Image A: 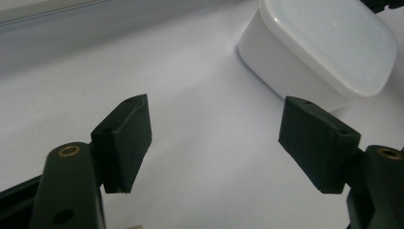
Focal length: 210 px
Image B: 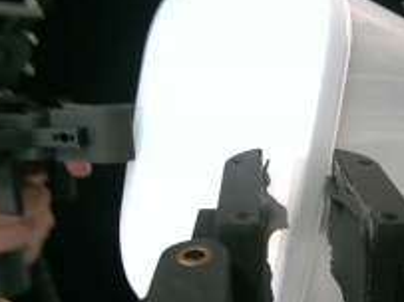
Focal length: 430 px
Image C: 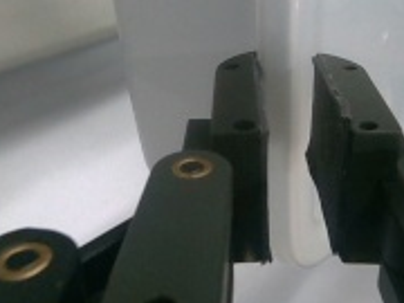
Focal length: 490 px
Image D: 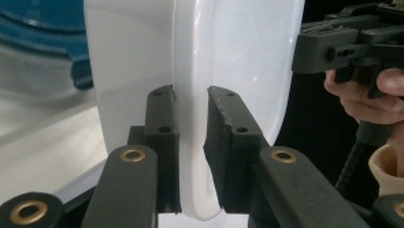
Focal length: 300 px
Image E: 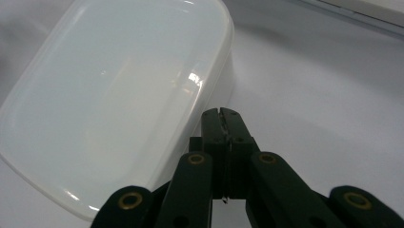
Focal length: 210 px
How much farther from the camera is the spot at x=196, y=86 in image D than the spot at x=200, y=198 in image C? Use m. 0.048 m
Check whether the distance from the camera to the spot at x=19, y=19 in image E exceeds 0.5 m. No
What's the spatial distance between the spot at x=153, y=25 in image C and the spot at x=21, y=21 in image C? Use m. Approximately 0.194 m
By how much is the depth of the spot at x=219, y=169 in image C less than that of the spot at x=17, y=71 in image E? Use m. 0.146 m
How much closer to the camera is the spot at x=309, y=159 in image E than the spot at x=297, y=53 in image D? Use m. 0.069 m
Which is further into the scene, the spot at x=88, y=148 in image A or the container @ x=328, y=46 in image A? The container @ x=328, y=46 in image A
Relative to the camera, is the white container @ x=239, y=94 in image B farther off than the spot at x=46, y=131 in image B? No
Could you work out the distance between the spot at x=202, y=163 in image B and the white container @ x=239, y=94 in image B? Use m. Approximately 0.036 m
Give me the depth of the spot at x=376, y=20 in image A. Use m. Approximately 0.207 m
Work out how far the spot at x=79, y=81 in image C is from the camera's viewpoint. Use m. Approximately 0.337 m
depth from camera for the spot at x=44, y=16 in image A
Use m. Approximately 0.171 m
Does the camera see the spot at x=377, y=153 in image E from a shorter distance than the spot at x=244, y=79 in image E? Yes
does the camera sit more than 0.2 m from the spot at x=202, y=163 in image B No
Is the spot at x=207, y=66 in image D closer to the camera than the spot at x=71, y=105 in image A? Yes
